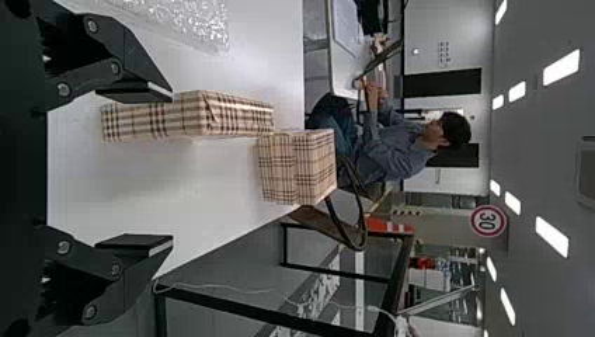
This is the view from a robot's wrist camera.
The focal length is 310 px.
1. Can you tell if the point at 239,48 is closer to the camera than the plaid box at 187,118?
no
